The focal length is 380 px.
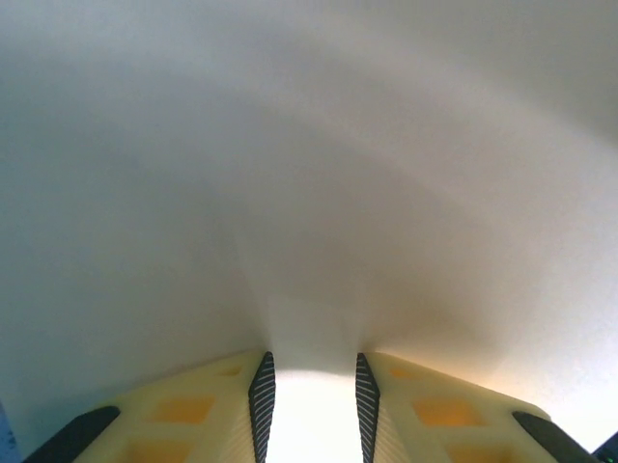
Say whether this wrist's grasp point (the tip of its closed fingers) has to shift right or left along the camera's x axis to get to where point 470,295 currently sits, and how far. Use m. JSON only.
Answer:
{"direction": "right", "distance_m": 0.037}

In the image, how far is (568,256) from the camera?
8.4 cm

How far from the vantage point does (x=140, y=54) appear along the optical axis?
0.061 meters

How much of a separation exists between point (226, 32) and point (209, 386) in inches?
2.47

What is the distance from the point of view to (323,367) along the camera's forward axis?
0.094 metres

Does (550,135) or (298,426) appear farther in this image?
(298,426)

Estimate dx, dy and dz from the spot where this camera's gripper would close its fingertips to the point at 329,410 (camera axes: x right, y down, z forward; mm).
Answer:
(4, 14, 7)

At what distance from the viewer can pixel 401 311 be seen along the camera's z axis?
89mm

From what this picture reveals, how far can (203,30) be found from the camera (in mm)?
61

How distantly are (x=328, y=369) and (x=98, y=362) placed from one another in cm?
5.2

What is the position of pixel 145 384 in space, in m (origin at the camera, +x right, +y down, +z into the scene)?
(-0.035, 0.033, 0.080)

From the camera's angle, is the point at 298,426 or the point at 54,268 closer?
the point at 54,268

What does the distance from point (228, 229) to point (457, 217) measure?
49 millimetres

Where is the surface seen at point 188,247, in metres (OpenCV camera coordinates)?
(-0.024, 0.003, 0.075)

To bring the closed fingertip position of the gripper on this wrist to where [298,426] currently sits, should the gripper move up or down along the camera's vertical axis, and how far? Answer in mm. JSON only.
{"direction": "down", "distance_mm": 19}

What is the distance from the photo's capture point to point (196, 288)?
0.079 meters

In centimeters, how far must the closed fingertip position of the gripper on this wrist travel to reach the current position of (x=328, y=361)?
0.4

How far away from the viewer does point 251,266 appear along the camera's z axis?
8.1 centimetres

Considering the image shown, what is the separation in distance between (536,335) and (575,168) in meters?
0.041

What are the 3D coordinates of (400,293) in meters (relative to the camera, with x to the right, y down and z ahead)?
(0.021, 0.015, 0.087)

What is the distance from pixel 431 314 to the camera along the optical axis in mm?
89

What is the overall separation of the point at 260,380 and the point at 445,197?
0.055 m

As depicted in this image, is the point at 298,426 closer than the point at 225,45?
No

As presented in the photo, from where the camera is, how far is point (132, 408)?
63mm

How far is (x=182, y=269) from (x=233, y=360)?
0.90 inches
